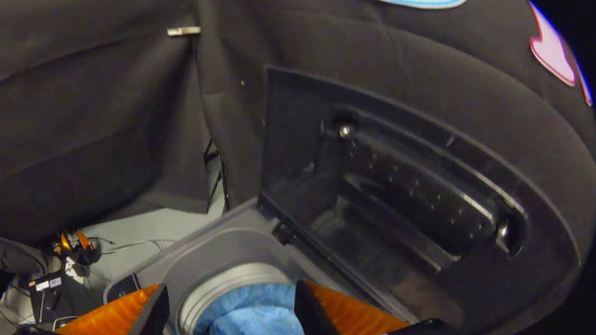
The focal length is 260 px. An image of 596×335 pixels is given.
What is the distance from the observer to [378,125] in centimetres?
17.9

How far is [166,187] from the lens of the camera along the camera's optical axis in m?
1.008

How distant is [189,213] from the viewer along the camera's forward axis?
1.055 meters

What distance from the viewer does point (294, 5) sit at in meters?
0.491

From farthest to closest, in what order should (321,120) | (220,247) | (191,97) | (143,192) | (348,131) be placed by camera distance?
(143,192), (191,97), (220,247), (321,120), (348,131)

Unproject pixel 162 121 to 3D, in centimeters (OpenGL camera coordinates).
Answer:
(-46.5, 19.4, -80.1)

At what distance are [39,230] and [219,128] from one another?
88.0 centimetres

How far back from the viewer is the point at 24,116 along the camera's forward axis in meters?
0.406

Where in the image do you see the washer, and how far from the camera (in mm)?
(225, 260), 319 mm

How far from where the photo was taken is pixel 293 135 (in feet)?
0.846

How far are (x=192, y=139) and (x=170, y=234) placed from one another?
0.475m

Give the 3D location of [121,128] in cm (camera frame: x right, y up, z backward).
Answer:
(-57.1, 16.3, -69.8)

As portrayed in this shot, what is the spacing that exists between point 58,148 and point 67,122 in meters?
0.109

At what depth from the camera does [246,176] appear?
0.988 m

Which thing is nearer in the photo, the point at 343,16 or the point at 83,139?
the point at 343,16

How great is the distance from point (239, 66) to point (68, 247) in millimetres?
1040

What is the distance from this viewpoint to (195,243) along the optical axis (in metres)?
0.299

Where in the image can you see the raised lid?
(392,205)

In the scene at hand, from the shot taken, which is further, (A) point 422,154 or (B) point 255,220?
(B) point 255,220
